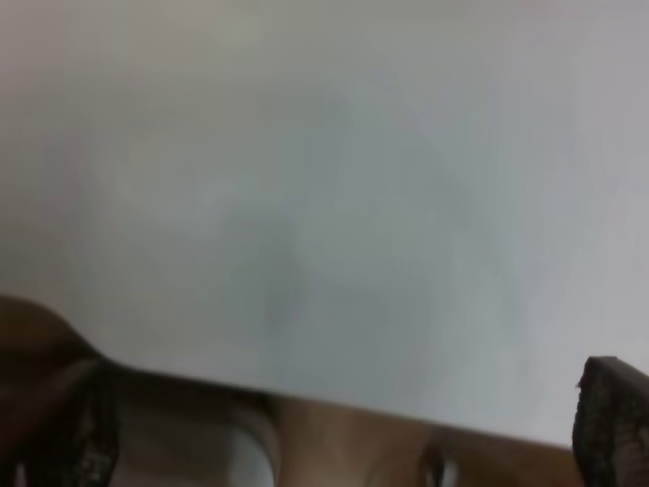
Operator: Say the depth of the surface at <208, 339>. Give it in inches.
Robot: 13.0
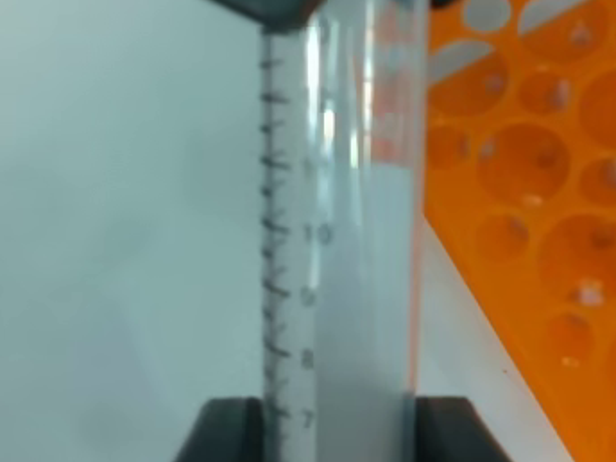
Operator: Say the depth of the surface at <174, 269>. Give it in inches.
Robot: 13.3
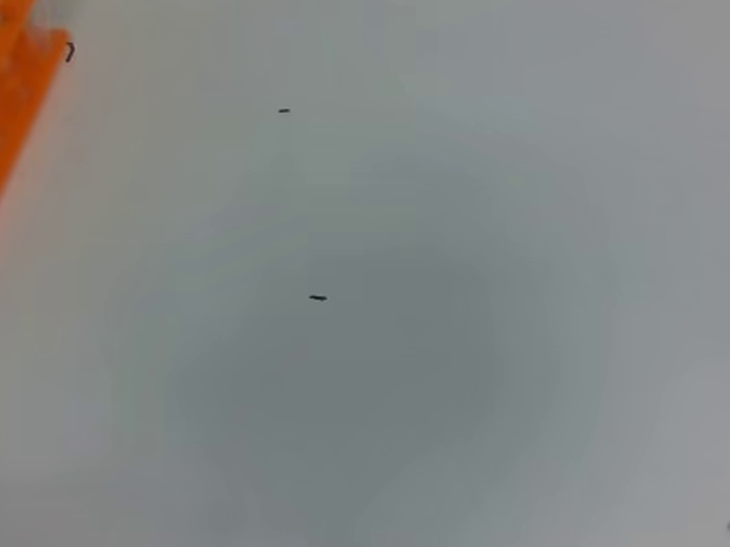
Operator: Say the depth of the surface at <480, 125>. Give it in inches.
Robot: 21.7
